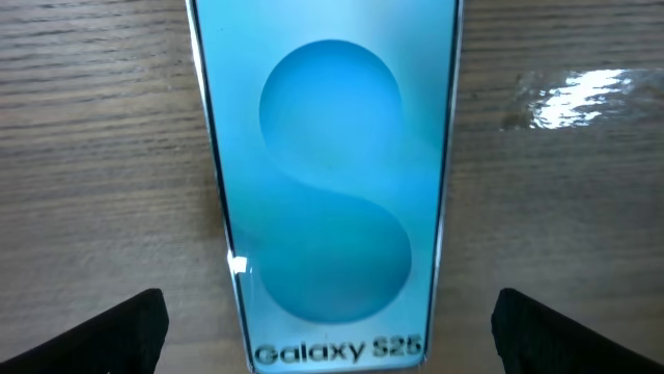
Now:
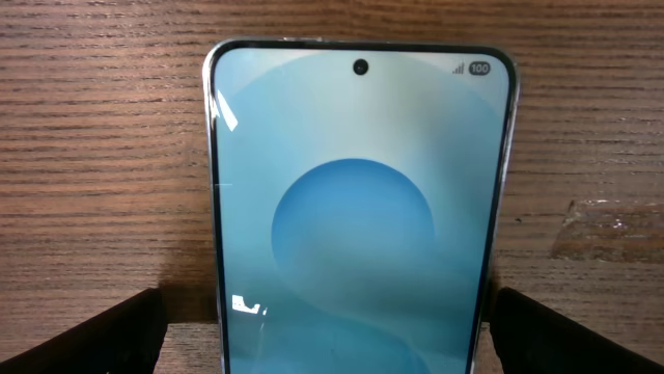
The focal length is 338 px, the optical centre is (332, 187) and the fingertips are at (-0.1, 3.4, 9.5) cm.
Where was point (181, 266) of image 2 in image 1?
[179, 164]
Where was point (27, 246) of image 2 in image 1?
[29, 157]
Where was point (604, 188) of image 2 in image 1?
[545, 61]
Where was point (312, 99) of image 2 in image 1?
out of view
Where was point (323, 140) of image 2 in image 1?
[296, 24]
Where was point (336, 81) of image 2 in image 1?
out of view
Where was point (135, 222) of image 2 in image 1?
[130, 125]
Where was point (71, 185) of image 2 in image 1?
[62, 92]
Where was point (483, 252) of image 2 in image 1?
[444, 118]
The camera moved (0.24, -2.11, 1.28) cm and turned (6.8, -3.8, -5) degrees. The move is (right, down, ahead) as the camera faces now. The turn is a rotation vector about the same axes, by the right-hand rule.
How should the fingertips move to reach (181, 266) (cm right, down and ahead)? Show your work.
In image 1: (179, 164)
Lens distortion: small
With the camera's turn undone = (179, 164) rotated by (-6.8, 3.8, 5) degrees = (206, 192)
Disparity in y = 192 − 266 = -74 px
Pixels from centre = 192 − 187 = 5 px
Depth = (focal length × move down − pixels from centre × move ahead) / disparity = (338 × (-2.11) − 5 × 1.28) / (-74) = (-713.18 − 6.4) / (-74) = -719.58 / (-74) = 9.7 cm
Right of the camera = (x − centre x) × depth / focal length = (181 − 332) × 9.7 / 338 = -4.3 cm
Down from the camera = (y − centre y) × depth / focal length = (266 − 187) × 9.7 / 338 = 2.3 cm
Offset = (right, down, depth) − fingertips = (-4.3, 2.3, 9.7) − (-0.1, 3.4, 9.5) = (-4.2, -1.1, 0.2) cm
Between the fingers? maybe
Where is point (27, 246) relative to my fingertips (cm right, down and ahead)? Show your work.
In image 1: (29, 157)
Lens distortion: small
With the camera's turn undone = (29, 157) rotated by (-6.8, 3.8, 5) degrees = (71, 174)
Disparity in y = 174 − 246 = -72 px
Pixels from centre = 174 − 187 = -13 px
Depth = (focal length × move down − pixels from centre × move ahead) / disparity = (338 × (-2.11) − (-13) × 1.28) / (-72) = (-713.18 − (-16.64)) / (-72) = -696.54 / (-72) = 9.7 cm
Right of the camera ≈ -8.9 cm
Down from the camera ≈ 1.7 cm
Offset = (right, down, depth) − fingertips = (-8.9, 1.7, 9.7) − (-0.1, 3.4, 9.5) = (-8.8, -1.7, 0.2) cm
Between the fingers? no
